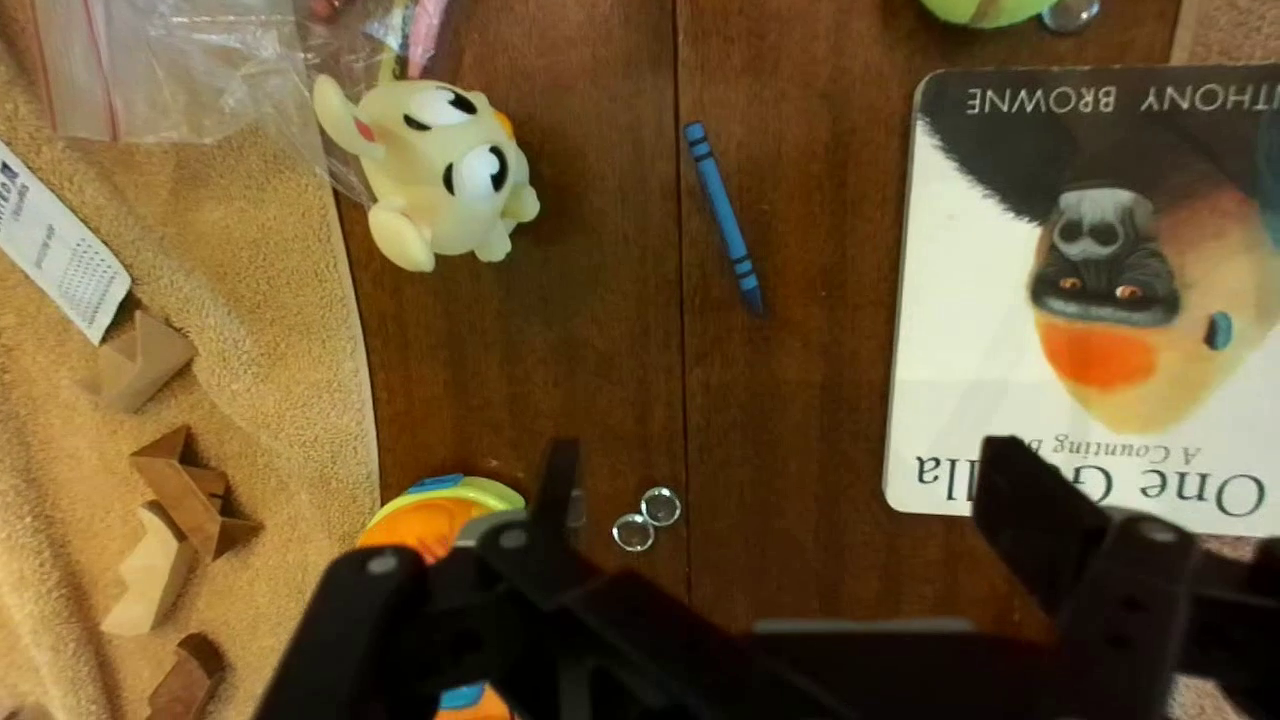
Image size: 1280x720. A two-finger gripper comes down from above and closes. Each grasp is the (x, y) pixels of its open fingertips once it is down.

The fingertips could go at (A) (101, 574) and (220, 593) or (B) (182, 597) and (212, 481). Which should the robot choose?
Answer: A

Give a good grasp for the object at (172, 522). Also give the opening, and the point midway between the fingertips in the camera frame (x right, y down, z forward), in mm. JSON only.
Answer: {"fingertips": [[132, 519], [262, 562]], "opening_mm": 68, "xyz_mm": [-221, 87, 364]}

